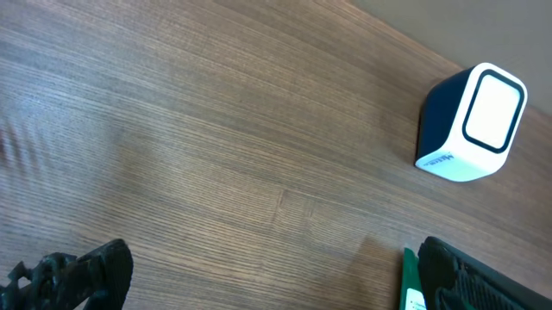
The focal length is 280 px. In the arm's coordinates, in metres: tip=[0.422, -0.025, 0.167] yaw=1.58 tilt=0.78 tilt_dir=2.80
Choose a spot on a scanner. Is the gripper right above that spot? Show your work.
Scanner: at (473, 125)
Going straight down, the gripper lands at: (212, 240)
Offset right in the picture: about 0.270 m
Offset up in the picture: about 0.125 m
Picture right, in the arm's axes = (cos(yaw), sin(yaw)) = (cos(1.58), sin(1.58)) = (-0.009, 1.000)
Picture up, in the arm's axes = (-sin(yaw), cos(yaw)) = (-1.000, -0.009)
Move = offset right * picture right + offset up * picture up = 0.270 * (-0.009, 1.000) + 0.125 * (-1.000, -0.009) = (-0.127, 0.269) m
Target = tip + move = (0.422, -0.025) + (-0.127, 0.269) = (0.295, 0.244) m
Length of the move = sqrt((-0.127)^2 + 0.269^2) = 0.297 m
Lined up (within 0.02 m)? 0.297 >= 0.02, so no
